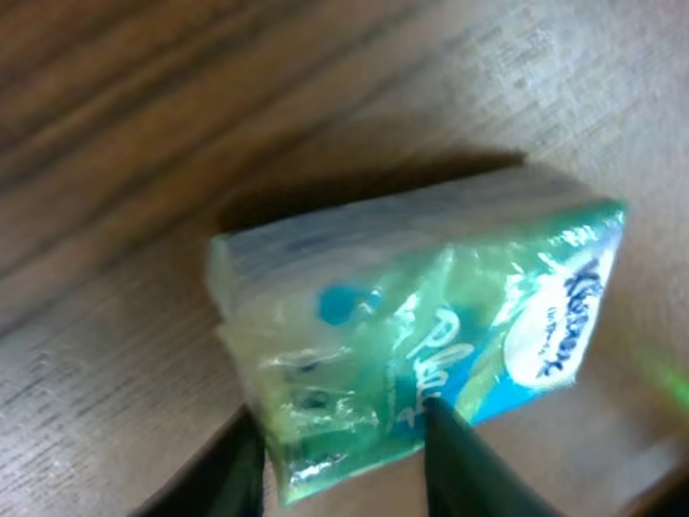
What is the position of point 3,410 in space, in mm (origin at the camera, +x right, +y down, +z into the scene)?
(-65, 29, 88)

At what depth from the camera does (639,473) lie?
0.228 meters

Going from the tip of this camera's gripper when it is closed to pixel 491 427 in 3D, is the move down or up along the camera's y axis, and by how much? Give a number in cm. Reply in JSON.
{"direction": "down", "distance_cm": 2.2}

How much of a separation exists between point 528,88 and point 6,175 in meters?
0.094

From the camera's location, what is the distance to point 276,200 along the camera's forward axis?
0.087 metres

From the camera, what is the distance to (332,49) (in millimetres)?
77

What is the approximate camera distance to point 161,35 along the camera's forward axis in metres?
0.067

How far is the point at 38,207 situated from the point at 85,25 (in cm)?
2.9

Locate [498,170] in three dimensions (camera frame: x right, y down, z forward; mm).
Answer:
(33, -19, 100)

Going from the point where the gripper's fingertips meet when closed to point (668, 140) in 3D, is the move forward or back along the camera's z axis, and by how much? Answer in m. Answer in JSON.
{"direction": "forward", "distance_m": 0.021}

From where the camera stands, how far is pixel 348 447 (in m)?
0.084

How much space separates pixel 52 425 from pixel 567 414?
6.37 inches

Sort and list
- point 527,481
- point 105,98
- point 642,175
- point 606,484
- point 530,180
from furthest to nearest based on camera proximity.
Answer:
point 606,484, point 527,481, point 642,175, point 530,180, point 105,98

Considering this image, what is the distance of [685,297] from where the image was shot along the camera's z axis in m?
0.158

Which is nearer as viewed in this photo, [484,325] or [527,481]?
[484,325]

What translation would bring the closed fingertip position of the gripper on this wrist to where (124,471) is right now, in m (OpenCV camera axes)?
(-0.050, 0.015, 0.011)

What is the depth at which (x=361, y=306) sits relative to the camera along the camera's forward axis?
72 millimetres

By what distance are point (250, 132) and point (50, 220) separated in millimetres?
35

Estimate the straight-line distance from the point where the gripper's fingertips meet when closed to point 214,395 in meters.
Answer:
0.031

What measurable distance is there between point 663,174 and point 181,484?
0.133 metres

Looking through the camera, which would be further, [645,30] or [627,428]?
[627,428]

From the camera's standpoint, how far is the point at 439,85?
87 mm

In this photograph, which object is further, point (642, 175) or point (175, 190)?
point (642, 175)

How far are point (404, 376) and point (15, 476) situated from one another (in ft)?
0.275

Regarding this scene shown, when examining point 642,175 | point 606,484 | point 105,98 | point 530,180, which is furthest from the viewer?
point 606,484

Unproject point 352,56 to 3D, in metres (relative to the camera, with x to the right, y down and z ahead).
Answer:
(0.001, -0.034, 0.078)

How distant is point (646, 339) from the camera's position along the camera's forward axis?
16.3 centimetres
